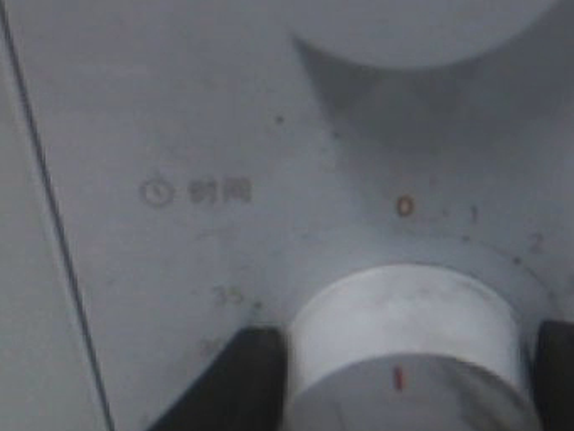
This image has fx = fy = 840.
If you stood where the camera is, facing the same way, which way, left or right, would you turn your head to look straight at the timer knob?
Right.

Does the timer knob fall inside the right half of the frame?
Yes.

